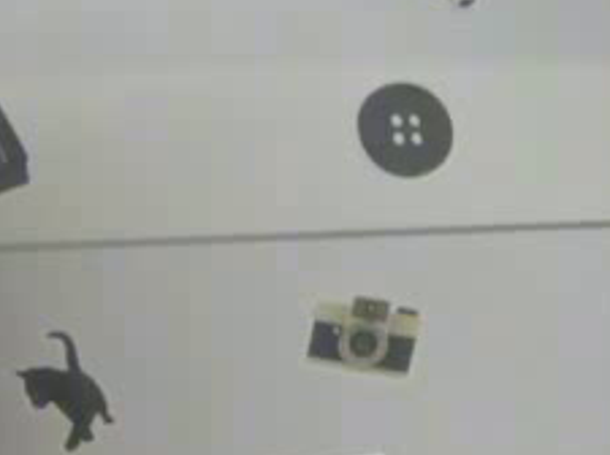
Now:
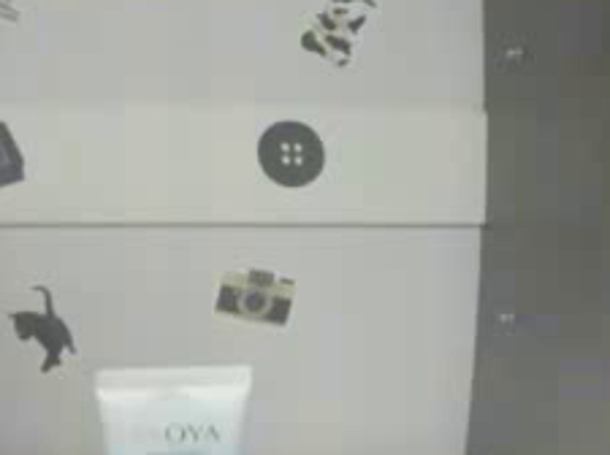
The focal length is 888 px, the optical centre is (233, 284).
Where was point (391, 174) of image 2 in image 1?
[542, 154]
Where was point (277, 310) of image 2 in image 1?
[395, 353]
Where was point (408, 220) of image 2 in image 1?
[569, 217]
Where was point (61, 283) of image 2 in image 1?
[87, 325]
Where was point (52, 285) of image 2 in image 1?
[76, 330]
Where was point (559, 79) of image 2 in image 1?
out of view
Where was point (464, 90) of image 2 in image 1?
out of view
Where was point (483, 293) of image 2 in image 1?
out of view
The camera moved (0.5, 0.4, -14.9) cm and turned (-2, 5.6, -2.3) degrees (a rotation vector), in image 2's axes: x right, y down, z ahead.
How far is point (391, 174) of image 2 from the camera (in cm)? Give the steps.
Match in image 1: (542, 154)
Lens distortion: too large to triangulate
Depth ≈ 50.6 cm
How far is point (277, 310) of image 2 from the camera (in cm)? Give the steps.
Match in image 1: (395, 353)
Lens distortion: too large to triangulate
Depth ≈ 50.7 cm
